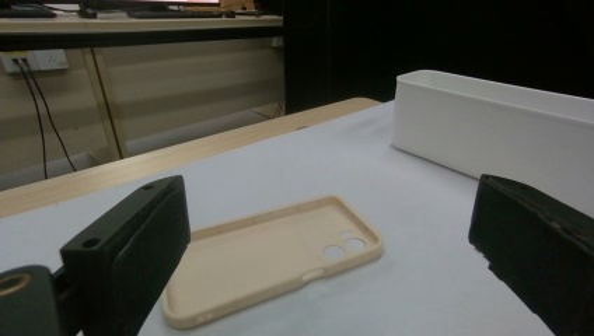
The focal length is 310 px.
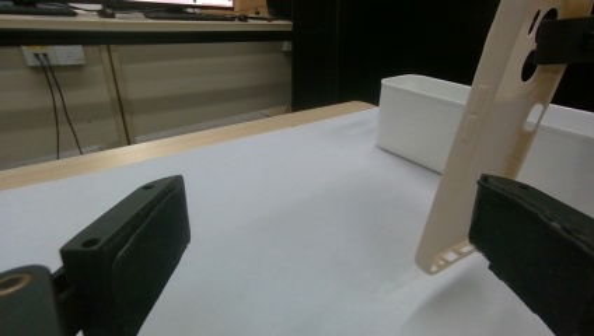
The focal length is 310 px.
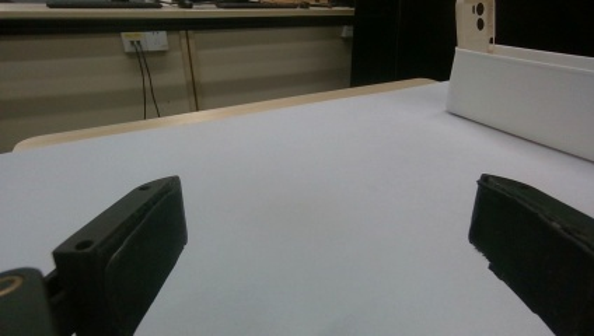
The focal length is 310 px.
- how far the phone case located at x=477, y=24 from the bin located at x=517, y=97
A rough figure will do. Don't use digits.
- One hundred forty-one millimetres
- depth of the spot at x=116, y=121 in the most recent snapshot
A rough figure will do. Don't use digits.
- One thousand three hundred twenty-nine millimetres
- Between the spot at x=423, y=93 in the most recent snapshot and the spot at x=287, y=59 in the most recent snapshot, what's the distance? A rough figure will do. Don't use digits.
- One thousand two hundred thirty-five millimetres
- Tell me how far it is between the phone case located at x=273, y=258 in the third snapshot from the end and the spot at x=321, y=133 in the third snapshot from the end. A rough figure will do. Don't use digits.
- Two hundred fifty-four millimetres
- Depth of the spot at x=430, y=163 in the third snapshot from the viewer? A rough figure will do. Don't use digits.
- Three hundred thirty-six millimetres
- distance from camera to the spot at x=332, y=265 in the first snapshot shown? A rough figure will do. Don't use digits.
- Two hundred twenty-six millimetres
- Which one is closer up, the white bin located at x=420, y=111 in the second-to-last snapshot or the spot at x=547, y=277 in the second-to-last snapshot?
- The spot at x=547, y=277 in the second-to-last snapshot
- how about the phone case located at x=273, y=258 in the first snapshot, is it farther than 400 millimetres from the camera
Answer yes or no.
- No
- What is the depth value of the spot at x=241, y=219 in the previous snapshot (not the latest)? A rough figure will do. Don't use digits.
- Two hundred eighty-two millimetres
